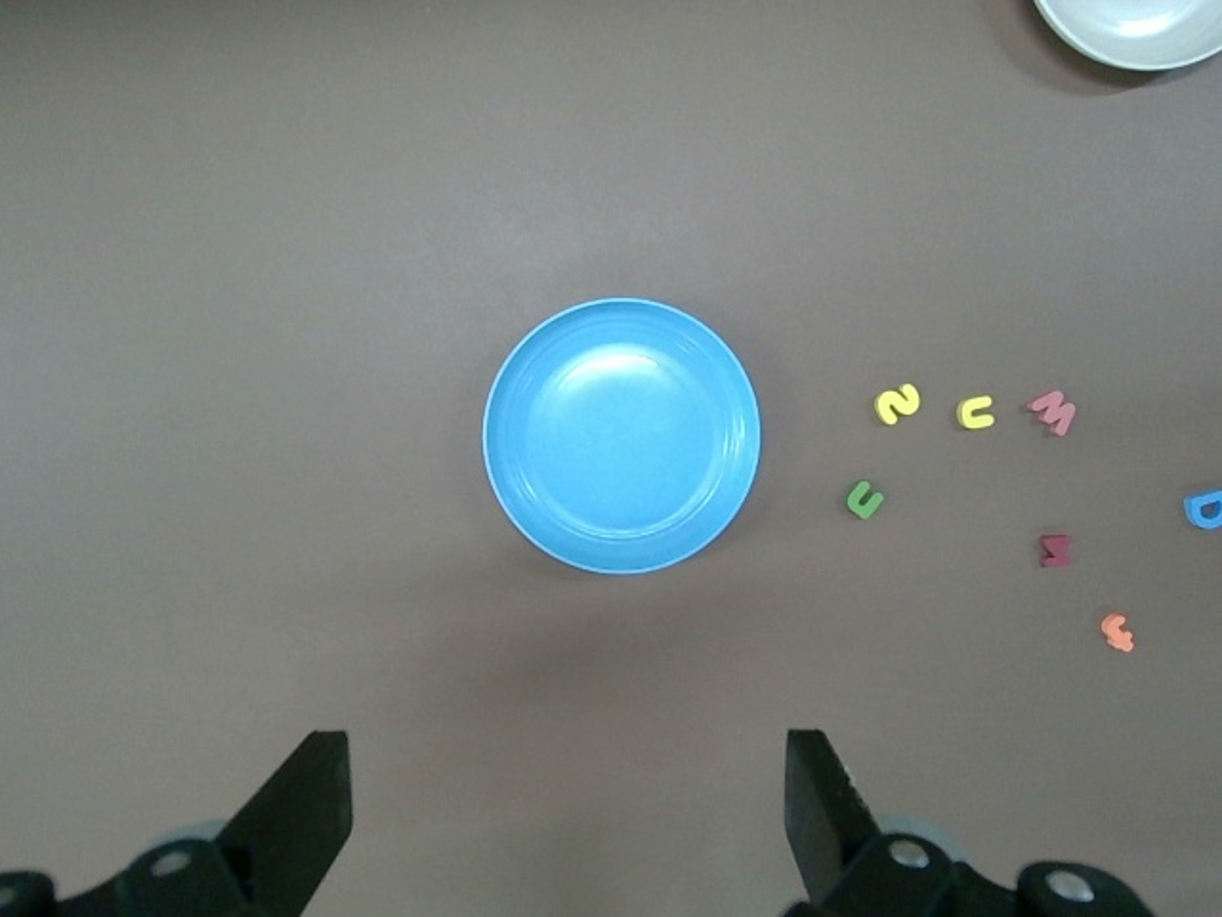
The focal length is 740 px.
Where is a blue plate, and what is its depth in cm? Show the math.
Position in the image: (621, 419)
Endpoints: (484, 435), (758, 435)
Span in the image = 758 - 484 = 274 px
True span ~ 19.7 cm
Depth = focal length * true span / span in the image = 740 * 19.7 / 274 = 53.2 cm
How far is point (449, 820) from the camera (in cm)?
58.5
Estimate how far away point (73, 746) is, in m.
0.562
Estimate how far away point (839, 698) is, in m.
0.587
